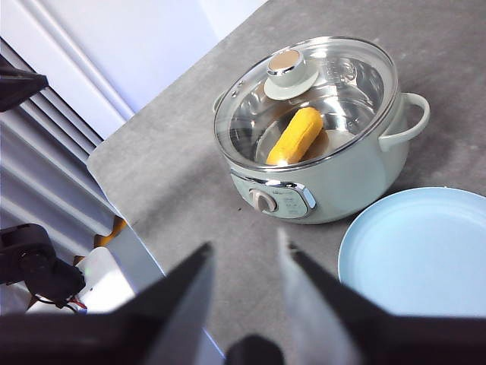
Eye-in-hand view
- How far must I push the gripper forward so the fingertips line up with the plate near (418, 255), in centimetres? A rough figure will do. Digits only.
= 22
- Please report the up or down distance, in the wrist camera image, between the gripper's pointing line and the plate near (418, 255). Give it in centimetres. A rough figure will do.
= down: 15
- How far ahead of the fingertips, in the direction they point, is the corn near (295, 136), in centimetres? A rough figure will do. Digits only.
= 35
